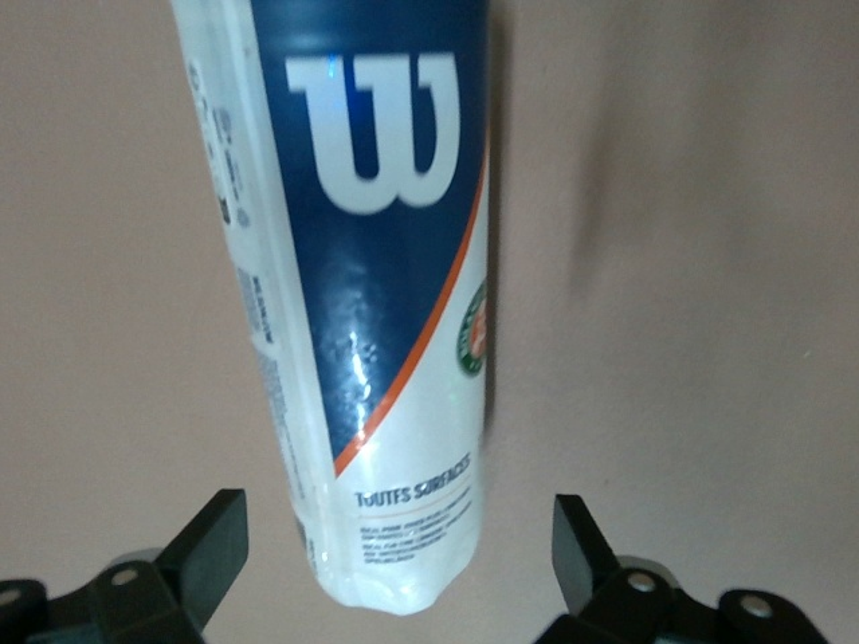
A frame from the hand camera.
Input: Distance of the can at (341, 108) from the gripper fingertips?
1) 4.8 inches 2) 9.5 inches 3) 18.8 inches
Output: 1
